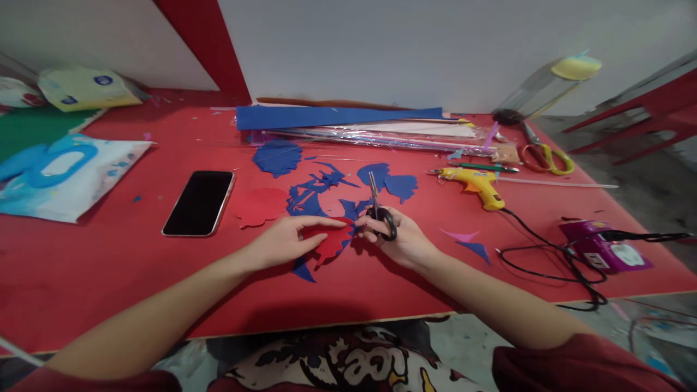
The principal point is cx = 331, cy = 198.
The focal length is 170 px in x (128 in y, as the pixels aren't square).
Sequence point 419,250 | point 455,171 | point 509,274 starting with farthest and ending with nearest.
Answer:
point 455,171 → point 509,274 → point 419,250

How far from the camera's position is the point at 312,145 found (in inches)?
14.31

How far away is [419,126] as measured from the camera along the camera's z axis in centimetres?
38.2

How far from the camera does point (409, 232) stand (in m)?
0.20

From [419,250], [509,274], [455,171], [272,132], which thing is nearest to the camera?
[419,250]

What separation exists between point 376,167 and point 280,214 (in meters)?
0.22

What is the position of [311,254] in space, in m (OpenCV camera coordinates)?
(-0.031, 0.112, 0.259)

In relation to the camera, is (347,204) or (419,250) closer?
(419,250)

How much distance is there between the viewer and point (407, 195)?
0.32 meters

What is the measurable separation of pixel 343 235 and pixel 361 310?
0.443 ft

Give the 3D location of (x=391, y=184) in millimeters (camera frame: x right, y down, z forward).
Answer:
(115, -36, 332)

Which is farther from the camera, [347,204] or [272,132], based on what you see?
[272,132]

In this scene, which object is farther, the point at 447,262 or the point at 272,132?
the point at 272,132

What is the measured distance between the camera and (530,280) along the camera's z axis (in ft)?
0.84

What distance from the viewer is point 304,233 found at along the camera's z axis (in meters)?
0.23

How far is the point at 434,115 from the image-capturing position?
433 millimetres

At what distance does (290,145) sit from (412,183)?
0.883ft

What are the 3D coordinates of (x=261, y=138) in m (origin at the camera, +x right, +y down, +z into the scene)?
(-0.151, -0.170, 0.366)

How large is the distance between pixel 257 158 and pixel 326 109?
0.21 metres

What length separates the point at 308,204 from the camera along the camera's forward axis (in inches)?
11.79

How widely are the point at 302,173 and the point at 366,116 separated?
0.23 m

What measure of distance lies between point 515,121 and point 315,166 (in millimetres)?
568

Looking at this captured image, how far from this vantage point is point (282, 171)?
332mm
